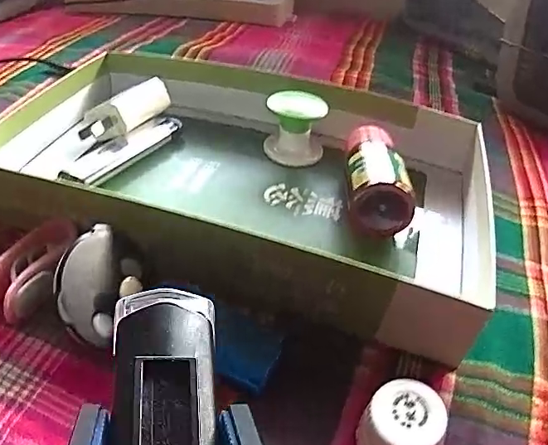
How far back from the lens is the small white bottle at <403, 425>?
5.9 in
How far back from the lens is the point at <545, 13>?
13.4 in
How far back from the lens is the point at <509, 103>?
15.7 in
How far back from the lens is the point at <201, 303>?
5.1 in
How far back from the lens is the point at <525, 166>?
13.1 in
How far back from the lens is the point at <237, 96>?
12.4 in
